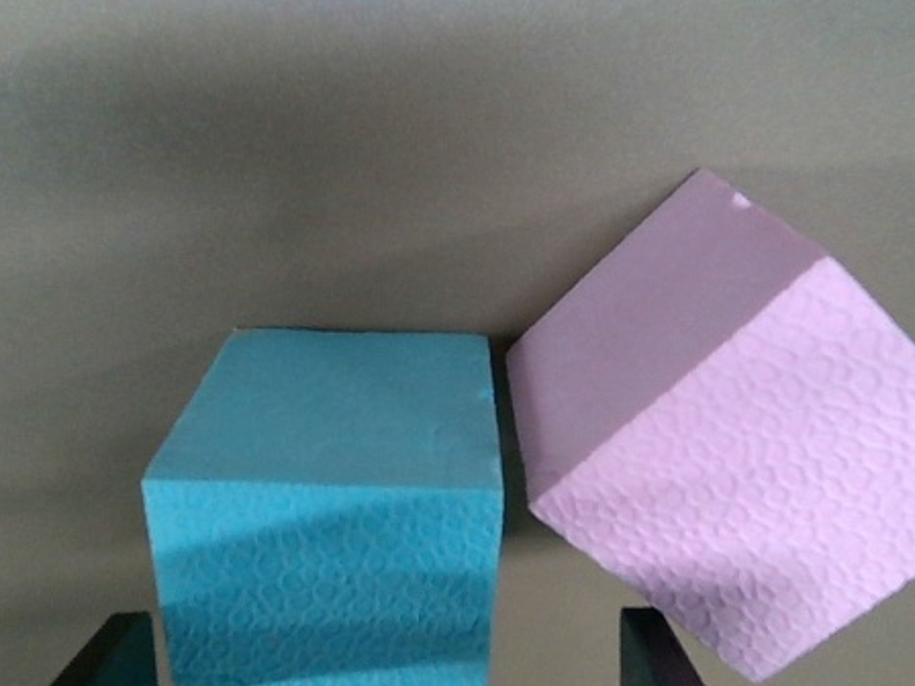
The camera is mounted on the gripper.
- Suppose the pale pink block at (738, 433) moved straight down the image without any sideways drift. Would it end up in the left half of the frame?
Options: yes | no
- no
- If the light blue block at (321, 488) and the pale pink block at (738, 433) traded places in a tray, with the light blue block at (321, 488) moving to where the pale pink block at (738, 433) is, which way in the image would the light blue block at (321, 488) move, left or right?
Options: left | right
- right
